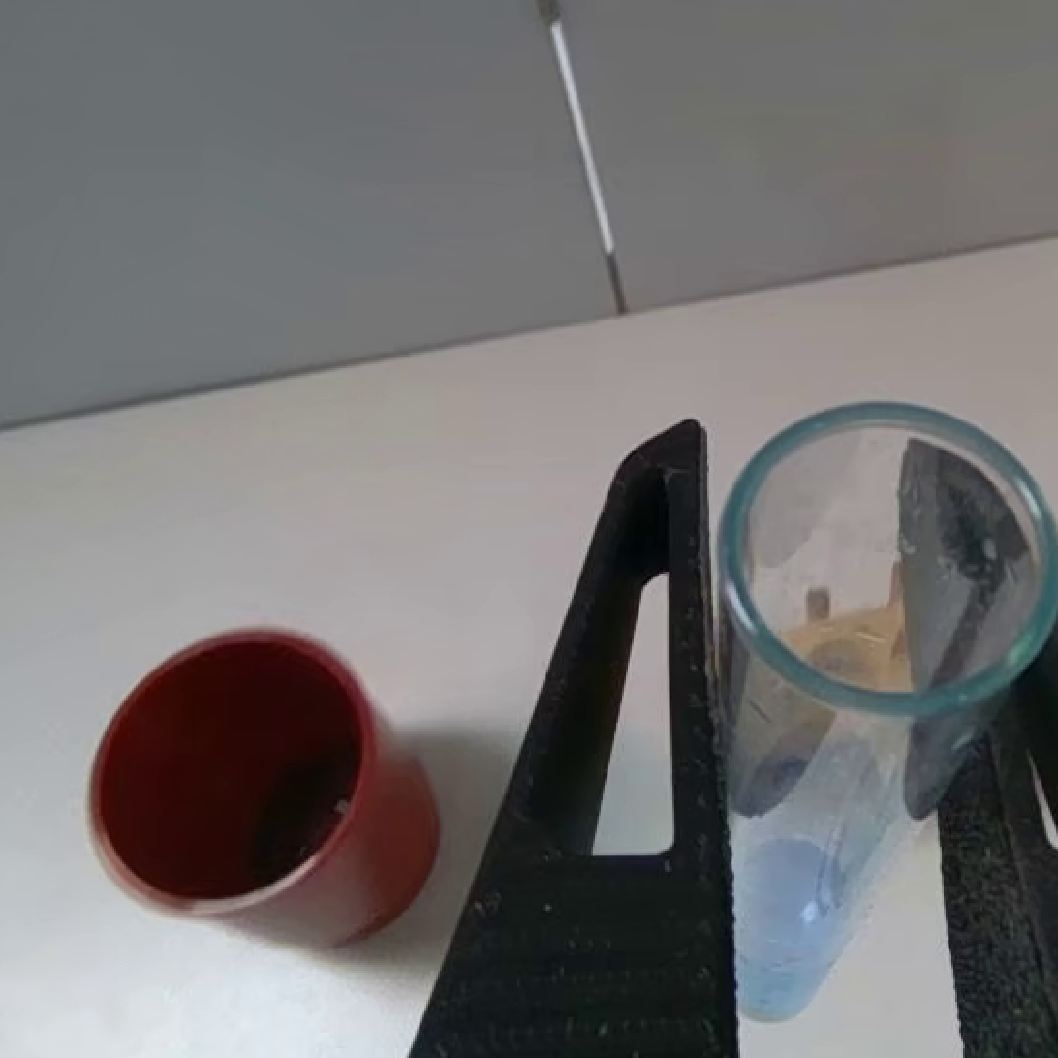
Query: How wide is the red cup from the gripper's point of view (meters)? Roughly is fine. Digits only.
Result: 0.10
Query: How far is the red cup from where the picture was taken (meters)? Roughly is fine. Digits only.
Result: 0.43
